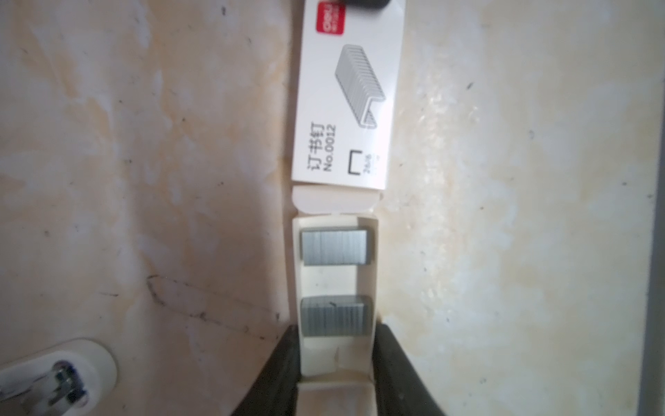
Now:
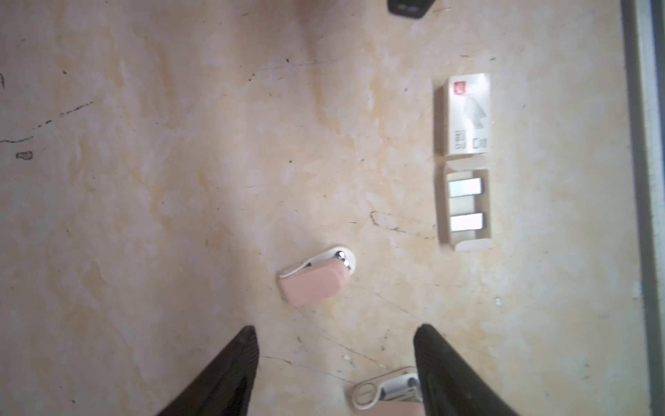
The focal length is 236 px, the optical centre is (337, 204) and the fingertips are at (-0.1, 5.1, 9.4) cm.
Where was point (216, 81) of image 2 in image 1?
out of view
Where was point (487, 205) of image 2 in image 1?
[373, 287]
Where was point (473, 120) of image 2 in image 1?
[357, 105]
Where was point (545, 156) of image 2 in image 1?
[501, 195]
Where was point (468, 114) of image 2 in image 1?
[344, 88]
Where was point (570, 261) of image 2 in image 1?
[524, 400]
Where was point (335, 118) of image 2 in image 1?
[64, 58]
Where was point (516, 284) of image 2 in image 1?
out of view
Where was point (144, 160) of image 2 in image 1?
out of view
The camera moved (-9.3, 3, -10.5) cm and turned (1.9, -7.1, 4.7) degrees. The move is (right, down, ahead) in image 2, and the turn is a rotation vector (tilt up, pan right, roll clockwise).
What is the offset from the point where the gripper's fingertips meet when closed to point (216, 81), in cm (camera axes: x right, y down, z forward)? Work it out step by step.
In image 1: out of view, so can't triangulate
Depth by eye: about 21.7 cm
Right of the camera: about -11.1 cm
Down from the camera: about -10.6 cm
Offset = (right, down, depth) - fingertips = (-11.1, -10.6, 21.7) - (-0.1, 5.1, 9.4) = (-11.0, -15.7, 12.3) cm
Is that point where the fingertips would close? no
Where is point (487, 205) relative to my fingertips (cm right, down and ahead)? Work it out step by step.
In image 1: (373, 287)
Lens distortion: small
Corrected for the turn = (373, 287) rotated by (-1.9, 7.1, -4.7) degrees = (412, 294)
Disparity in y = 294 - 205 = 89 px
Pixels from centre = 294 - 204 = 90 px
Depth = (focal length * move down - pixels from centre * move ahead) / disparity = (236 * 3 - 90 * (-10.5)) / 89 = (708 - (-945)) / 89 = 1653 / 89 = 18.6 cm
Right of the camera = (x - centre x) * depth / focal length = (487 - 337) * 18.6 / 236 = 11.8 cm
Down from the camera = (y - centre y) * depth / focal length = (205 - 204) * 18.6 / 236 = 0.1 cm
Offset = (right, down, depth) - fingertips = (11.8, 0.1, 18.6) - (-0.1, 5.1, 9.4) = (11.9, -5.0, 9.2) cm
Is that point where the fingertips would close? no
